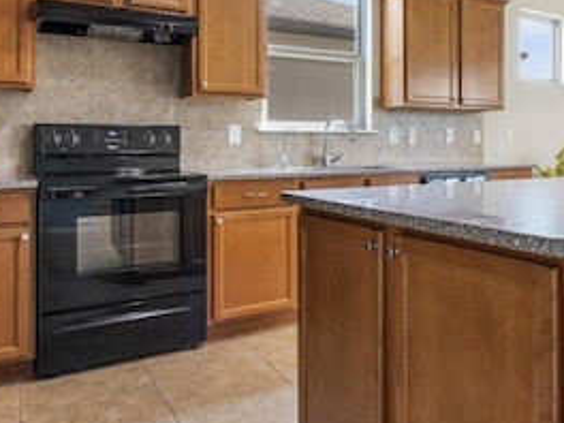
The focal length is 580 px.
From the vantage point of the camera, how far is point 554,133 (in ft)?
17.5

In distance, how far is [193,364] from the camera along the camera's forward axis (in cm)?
321

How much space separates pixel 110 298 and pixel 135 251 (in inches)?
9.9

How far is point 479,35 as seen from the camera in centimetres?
441

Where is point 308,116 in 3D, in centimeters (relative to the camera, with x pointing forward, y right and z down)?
(432, 22, -72)

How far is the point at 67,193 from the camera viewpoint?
10.1ft

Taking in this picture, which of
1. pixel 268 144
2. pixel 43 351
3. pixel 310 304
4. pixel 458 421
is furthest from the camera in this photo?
pixel 268 144

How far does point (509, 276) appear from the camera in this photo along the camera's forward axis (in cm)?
107

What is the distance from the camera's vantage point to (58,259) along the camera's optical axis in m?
3.11

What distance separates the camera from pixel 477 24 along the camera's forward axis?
14.4 ft

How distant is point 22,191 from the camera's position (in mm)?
3058

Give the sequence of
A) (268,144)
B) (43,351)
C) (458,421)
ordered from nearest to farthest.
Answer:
(458,421)
(43,351)
(268,144)

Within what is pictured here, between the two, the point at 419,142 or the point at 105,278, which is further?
the point at 419,142

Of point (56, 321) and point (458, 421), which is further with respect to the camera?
point (56, 321)

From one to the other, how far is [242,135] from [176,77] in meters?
0.56

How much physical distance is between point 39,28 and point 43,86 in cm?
33

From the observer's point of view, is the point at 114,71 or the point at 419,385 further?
the point at 114,71

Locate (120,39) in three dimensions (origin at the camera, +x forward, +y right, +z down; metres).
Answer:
(3.59, -0.90, -1.03)

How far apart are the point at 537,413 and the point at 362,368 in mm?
603

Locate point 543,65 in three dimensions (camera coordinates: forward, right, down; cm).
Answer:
(531, 265, -148)

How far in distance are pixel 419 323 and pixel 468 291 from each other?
7.8 inches

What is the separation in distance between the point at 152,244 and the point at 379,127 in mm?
2034

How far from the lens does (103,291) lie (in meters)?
3.22
